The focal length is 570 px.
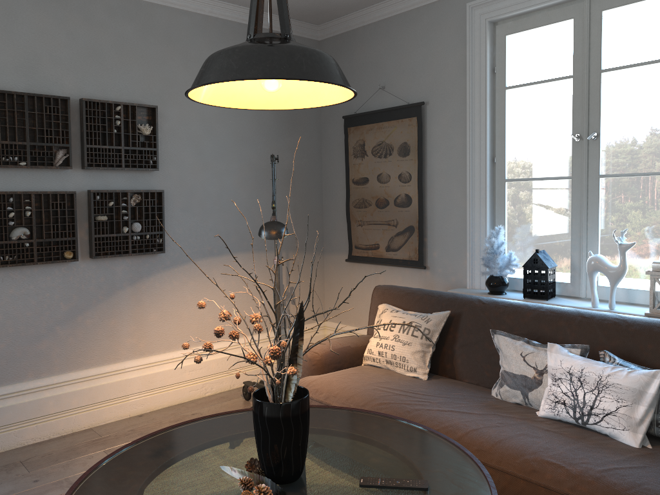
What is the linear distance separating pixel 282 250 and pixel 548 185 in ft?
6.71

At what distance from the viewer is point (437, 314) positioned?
9.93 feet

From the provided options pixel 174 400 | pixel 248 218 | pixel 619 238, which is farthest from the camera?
pixel 248 218

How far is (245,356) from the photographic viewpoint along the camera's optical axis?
162 centimetres

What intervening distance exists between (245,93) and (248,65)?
0.41 metres

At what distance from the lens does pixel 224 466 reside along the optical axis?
6.06ft

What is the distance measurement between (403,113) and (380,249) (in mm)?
996

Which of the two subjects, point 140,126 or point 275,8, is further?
point 275,8

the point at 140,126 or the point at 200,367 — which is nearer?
the point at 140,126

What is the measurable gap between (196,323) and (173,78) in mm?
1676

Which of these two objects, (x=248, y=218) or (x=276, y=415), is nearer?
(x=276, y=415)

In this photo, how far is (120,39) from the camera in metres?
3.55

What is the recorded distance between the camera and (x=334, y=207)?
4.62 metres

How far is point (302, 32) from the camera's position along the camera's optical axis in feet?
14.7

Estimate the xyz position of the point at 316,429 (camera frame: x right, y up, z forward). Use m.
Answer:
(-0.05, -0.71, 2.17)

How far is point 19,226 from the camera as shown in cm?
320

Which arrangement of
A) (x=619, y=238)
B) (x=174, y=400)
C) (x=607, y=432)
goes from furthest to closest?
(x=174, y=400) > (x=619, y=238) > (x=607, y=432)

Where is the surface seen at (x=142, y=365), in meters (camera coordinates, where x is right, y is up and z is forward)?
(-1.22, -0.79, 3.71)

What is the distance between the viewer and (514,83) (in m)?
3.44

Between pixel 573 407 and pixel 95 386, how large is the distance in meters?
2.71

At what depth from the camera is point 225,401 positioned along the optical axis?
3904mm

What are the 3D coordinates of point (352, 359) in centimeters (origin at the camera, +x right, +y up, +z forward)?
(13, -66, 324)

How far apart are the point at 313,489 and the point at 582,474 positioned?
0.92 meters
